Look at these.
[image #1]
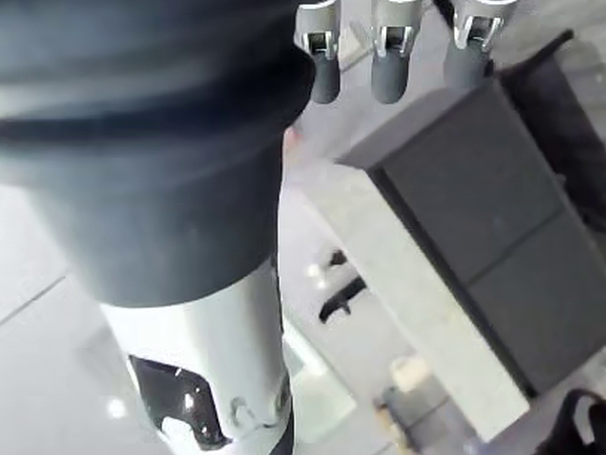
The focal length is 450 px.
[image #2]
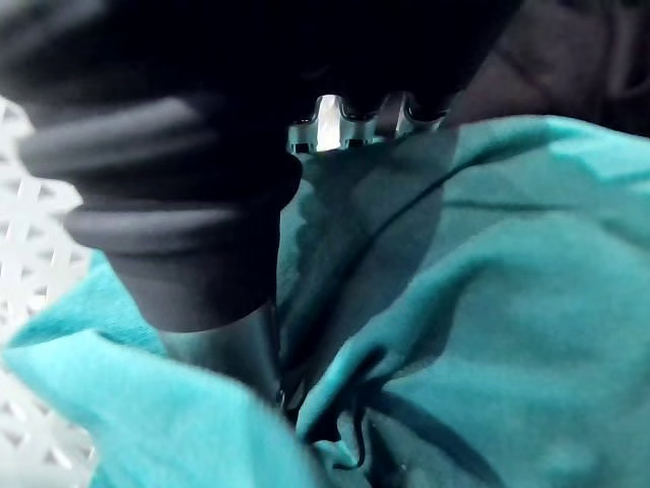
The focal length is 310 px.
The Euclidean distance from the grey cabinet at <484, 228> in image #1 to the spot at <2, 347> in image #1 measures one hundred forty-nine centimetres.
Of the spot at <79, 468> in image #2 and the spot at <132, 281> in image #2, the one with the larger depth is the spot at <79, 468> in image #2.
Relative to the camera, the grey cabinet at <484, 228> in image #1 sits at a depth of one hundred four centimetres.
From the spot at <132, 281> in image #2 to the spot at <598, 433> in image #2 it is fourteen centimetres.
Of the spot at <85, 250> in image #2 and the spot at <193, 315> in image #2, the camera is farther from the spot at <85, 250> in image #2.
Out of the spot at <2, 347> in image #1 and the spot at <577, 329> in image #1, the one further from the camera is the spot at <2, 347> in image #1.
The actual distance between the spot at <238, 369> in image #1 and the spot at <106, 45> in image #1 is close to seven centimetres.
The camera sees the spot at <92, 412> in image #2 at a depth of eight centimetres.
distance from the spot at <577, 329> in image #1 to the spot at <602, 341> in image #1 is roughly nine centimetres
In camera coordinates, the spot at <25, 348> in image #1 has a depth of one hundred fifty-one centimetres.
